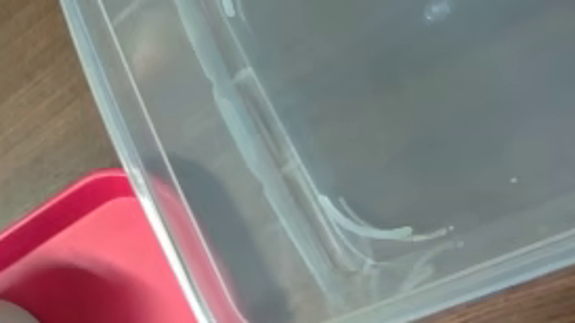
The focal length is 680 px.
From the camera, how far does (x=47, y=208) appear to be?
330 millimetres

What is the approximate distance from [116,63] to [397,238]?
13.3 centimetres

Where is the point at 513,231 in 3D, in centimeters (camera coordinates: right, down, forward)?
(7.9, 2.5, 27.4)

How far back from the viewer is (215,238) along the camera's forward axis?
0.30 metres

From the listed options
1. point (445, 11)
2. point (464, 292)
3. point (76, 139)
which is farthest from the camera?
point (76, 139)

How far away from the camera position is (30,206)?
35.6cm

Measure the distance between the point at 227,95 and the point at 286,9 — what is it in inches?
1.80

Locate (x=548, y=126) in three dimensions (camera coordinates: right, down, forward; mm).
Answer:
(91, -13, 270)

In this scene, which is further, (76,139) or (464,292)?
(76,139)

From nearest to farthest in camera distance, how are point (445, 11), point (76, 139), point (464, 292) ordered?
1. point (464, 292)
2. point (445, 11)
3. point (76, 139)

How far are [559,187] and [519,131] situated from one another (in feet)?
0.08

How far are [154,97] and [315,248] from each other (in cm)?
10.3

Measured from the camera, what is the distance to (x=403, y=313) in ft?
0.62

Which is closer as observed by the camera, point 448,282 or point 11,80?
point 448,282

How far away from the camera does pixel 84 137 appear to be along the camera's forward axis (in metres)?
0.34

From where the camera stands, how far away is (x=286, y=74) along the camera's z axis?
0.993ft

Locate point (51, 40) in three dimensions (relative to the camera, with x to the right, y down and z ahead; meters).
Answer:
(-0.128, -0.065, 0.350)

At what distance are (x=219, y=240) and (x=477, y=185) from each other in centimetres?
10.6

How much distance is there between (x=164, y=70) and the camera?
0.969 ft

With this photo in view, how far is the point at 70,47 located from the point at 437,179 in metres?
0.19

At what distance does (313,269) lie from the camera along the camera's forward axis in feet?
0.97

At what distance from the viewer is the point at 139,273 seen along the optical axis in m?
0.33
